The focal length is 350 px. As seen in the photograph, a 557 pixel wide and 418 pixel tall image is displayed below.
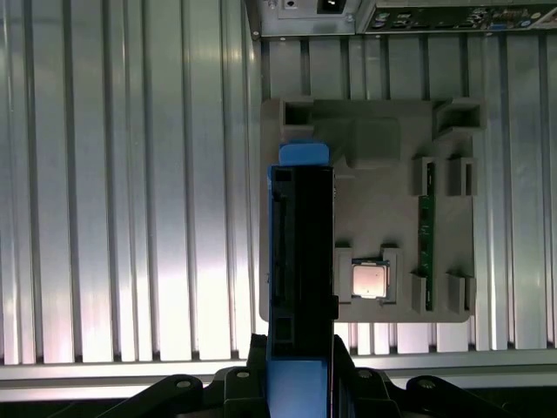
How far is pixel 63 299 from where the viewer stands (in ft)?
1.133

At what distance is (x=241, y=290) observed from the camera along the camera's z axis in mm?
345

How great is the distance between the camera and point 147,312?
345 millimetres

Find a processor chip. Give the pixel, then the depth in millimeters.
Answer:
(371,281), 327 millimeters

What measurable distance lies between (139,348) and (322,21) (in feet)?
1.211

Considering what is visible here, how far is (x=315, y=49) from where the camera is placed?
1.121 ft

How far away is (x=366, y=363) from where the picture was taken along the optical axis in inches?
13.60

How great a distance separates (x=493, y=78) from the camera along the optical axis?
342mm

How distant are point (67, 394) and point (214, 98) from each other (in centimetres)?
33.3

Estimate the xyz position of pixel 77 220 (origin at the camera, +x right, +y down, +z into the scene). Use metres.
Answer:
(-0.203, 0.008, 0.344)

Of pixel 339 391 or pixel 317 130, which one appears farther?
pixel 317 130

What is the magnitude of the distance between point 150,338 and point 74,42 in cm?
30.8

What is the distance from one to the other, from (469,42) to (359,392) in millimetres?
371

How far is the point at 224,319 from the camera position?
1.134 ft

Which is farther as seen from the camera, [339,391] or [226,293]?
[226,293]

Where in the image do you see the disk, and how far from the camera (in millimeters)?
(301, 261), 123 millimeters

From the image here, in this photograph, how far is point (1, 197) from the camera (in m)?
0.344

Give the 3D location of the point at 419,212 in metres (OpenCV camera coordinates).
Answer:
(0.137, 0.000, 0.333)
